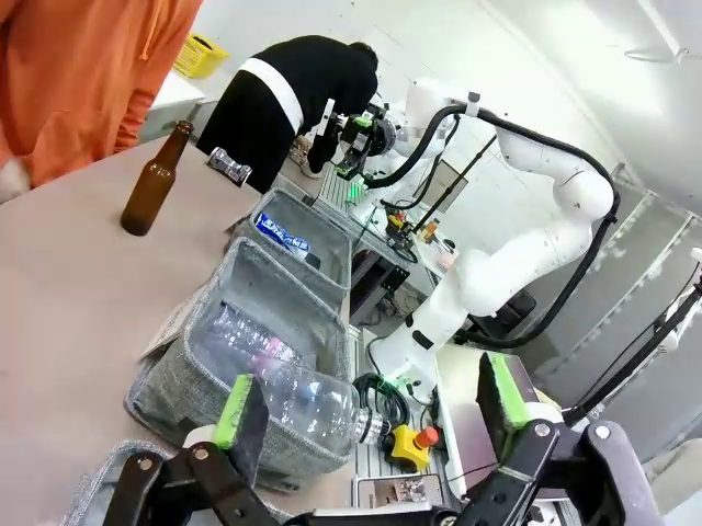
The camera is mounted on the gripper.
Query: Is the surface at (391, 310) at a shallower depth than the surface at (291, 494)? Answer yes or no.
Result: No.
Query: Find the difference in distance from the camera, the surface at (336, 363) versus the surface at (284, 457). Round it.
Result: 20 centimeters.
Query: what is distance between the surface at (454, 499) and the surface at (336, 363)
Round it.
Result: 49 centimeters.
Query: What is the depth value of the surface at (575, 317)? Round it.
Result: 291 centimeters.
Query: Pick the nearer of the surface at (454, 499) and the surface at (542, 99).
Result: The surface at (454, 499).
